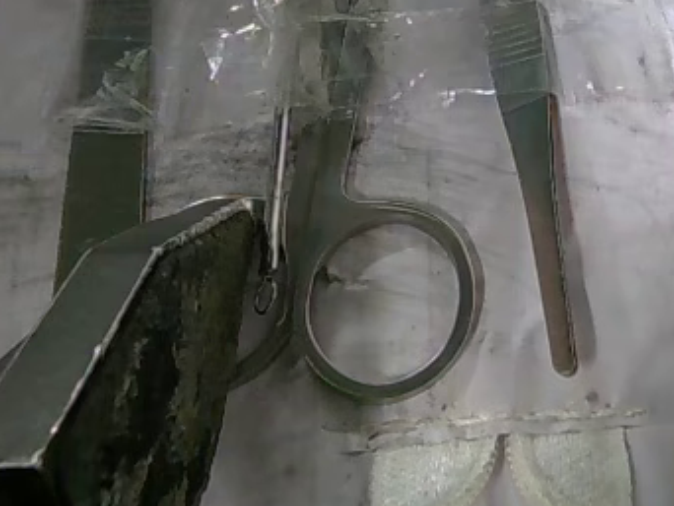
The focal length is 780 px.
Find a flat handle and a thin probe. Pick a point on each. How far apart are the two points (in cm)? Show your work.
Flat handle: at (113, 2), depth ≈ 12.8 cm
Thin probe: at (286, 103), depth ≈ 12.0 cm
Gap across the image ≈ 3.5 cm
Depth gap = 12.8 - 12.0 = 0.8 cm
Total distance = √(gap across the image² + depth gap²) = √(3.5² + 0.8²) = 3.6 cm
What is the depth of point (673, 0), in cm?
12.8
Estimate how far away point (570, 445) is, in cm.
9.2
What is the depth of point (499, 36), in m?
0.125
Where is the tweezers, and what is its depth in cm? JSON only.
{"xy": [521, 103], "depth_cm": 11.7}
